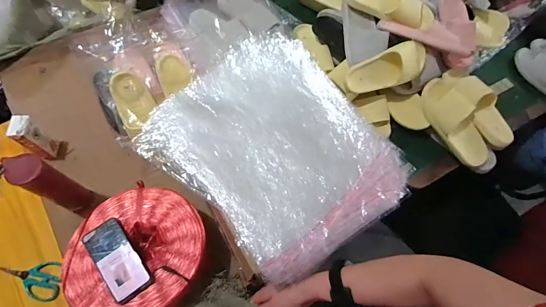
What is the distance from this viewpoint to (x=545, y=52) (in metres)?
1.186

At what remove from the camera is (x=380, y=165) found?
59.6 cm

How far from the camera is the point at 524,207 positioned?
126.8 cm

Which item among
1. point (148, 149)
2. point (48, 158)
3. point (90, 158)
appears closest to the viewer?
point (148, 149)

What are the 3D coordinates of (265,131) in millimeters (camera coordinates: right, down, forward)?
(-14, -44, 625)

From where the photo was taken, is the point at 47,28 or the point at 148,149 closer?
the point at 148,149

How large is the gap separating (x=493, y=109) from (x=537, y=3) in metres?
0.706

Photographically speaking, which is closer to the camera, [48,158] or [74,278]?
[74,278]

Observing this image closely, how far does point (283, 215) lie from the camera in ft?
1.793

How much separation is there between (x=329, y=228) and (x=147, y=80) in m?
0.640

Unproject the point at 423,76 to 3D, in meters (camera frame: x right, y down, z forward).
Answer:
(0.449, -0.229, 0.932)

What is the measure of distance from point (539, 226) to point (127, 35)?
5.420 ft

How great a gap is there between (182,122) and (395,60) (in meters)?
0.597

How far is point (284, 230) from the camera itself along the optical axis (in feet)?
1.757

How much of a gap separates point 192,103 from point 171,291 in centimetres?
41.7

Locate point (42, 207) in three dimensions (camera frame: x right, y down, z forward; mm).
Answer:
(-599, 140, 830)

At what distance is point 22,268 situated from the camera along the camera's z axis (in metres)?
0.762

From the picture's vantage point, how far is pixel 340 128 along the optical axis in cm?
62.4

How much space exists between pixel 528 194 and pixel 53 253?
163.5 cm

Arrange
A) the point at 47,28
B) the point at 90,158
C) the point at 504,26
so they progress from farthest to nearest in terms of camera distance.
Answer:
the point at 47,28 > the point at 504,26 > the point at 90,158

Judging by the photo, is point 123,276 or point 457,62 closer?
point 123,276

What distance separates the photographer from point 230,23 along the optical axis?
3.288 feet

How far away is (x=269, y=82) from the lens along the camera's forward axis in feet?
2.199
